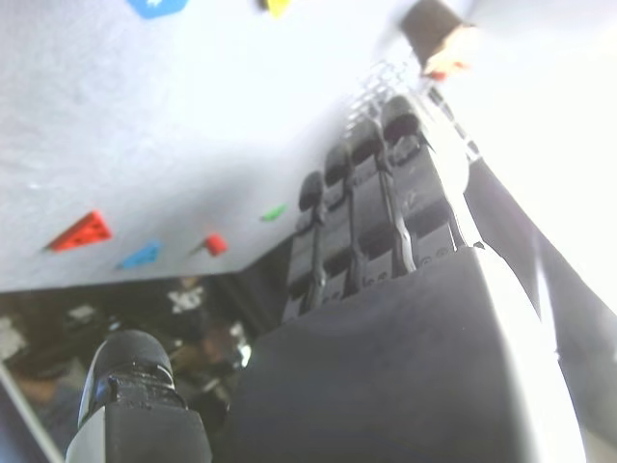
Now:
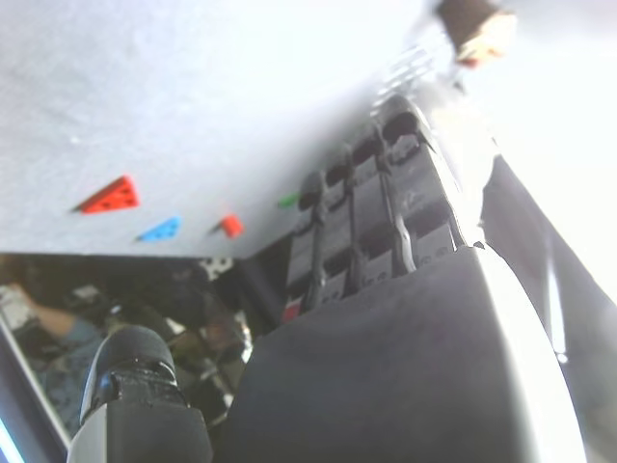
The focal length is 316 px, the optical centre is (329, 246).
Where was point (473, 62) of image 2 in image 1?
[441, 75]
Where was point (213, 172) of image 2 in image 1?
[187, 197]
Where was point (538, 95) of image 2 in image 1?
[513, 100]
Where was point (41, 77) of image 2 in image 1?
out of view
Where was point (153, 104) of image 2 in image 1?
[112, 144]
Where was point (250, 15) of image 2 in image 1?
[201, 52]
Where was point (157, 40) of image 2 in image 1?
[105, 85]
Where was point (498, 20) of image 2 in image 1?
[462, 32]
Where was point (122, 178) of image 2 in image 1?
[91, 214]
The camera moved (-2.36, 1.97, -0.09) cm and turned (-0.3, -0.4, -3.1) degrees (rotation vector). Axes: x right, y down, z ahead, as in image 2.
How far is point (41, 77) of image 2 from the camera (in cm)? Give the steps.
Same point in image 1: out of view, so can't triangulate
Estimated depth ≈ 16.5 cm
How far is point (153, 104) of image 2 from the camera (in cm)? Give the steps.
Same point in image 1: (112, 144)
Lens distortion: small
Corrected for the turn = (112, 144) rotated by (0.3, 0.4, 3.1) degrees = (121, 131)
Disparity in x = 121 − 153 = -32 px
Pixels from centre = 121 − 329 = -208 px
Depth = (focal length × move right − pixels from centre × move ahead) ÷ disparity = (316 × (-2.36) − (-208) × (-0.09)) ÷ (-32) = (-745.76 − 18.72) ÷ (-32) = -764.48 ÷ (-32) = 23.9 cm
